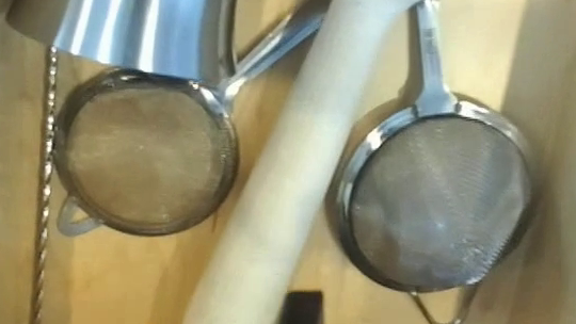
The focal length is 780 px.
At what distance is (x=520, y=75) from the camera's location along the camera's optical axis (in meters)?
0.370

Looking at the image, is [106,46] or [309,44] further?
[309,44]

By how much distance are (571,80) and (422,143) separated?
82 millimetres

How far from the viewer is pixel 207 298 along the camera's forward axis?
0.343 m

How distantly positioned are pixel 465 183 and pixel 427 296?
72 mm

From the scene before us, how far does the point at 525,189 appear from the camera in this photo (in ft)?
1.217

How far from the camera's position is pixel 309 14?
34.1cm

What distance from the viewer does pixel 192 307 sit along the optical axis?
1.147 ft

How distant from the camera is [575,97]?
1.196 feet

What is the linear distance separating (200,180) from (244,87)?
0.046 metres

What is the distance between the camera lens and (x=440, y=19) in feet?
1.170

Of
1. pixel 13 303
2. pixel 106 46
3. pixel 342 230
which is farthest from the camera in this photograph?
pixel 342 230

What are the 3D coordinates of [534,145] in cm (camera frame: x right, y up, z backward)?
(12.3, 0.9, -38.0)

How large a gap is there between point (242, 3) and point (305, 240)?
10.4cm

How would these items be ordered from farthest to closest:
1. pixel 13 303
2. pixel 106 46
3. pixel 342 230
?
1. pixel 342 230
2. pixel 13 303
3. pixel 106 46

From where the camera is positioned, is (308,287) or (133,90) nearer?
(133,90)

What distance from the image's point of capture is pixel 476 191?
35.6 cm

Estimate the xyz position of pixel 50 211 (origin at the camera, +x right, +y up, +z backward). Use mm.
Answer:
(-103, -23, -360)

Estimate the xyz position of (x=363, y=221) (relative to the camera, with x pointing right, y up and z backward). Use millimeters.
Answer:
(36, -28, -366)

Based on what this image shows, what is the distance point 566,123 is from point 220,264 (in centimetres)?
17.8

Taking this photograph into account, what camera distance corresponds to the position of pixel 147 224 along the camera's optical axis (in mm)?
361

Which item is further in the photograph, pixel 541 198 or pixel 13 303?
pixel 541 198
